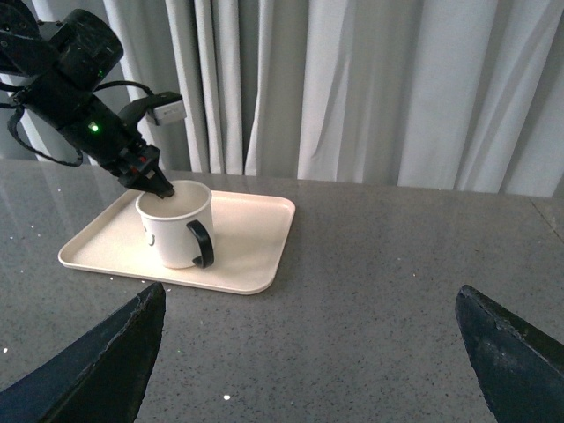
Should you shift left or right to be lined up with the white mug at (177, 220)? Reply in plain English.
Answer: Aligning the TCP with the white mug at (177, 220) requires a shift to the left.
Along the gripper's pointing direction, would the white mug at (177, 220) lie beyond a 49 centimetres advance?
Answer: No.
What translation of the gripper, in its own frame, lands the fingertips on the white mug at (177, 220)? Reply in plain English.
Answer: Measured from the fingertips in the gripper's frame, the white mug at (177, 220) lies 13.3 centimetres to the left, 14.4 centimetres down and 28.1 centimetres forward.
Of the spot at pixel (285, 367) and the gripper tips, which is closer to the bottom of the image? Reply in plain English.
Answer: The spot at pixel (285, 367) is closer to the bottom edge than the gripper tips.
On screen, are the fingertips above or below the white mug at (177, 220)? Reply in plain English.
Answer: The fingertips appear below the white mug at (177, 220) in the 2D image.
